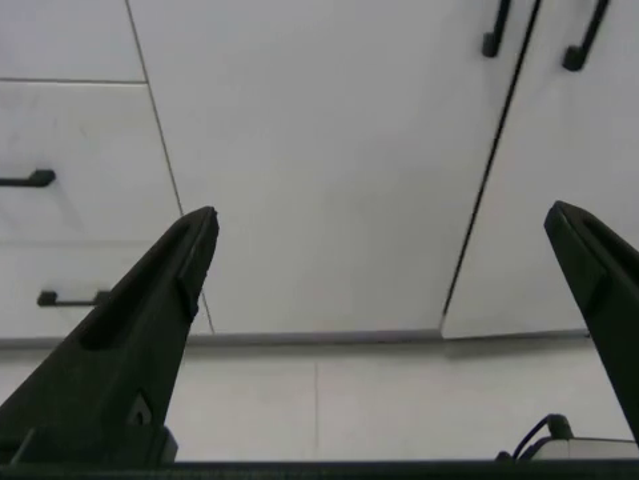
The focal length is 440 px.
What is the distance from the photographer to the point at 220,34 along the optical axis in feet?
1.437

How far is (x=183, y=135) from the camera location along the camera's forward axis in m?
0.506

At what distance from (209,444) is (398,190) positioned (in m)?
0.503

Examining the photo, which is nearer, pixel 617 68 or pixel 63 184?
pixel 617 68

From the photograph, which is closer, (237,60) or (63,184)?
(237,60)

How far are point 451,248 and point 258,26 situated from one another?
0.384 meters

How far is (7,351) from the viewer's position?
0.834 meters

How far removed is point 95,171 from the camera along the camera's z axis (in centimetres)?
53.7

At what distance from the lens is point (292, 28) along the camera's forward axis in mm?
433

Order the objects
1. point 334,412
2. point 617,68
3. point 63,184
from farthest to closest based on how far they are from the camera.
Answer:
point 334,412 → point 63,184 → point 617,68

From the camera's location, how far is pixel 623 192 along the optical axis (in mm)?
547

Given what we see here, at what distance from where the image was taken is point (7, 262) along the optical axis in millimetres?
634

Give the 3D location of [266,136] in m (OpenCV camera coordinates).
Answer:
(-0.059, -0.117, 0.507)

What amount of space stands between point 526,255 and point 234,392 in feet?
1.750

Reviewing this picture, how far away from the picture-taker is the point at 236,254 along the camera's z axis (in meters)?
0.618

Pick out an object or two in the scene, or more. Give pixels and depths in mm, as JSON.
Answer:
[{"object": "white cabinet doors", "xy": [328, 159], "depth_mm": 526}]

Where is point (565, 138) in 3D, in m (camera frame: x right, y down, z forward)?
(0.294, -0.122, 0.501)

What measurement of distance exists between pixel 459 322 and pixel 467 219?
214mm
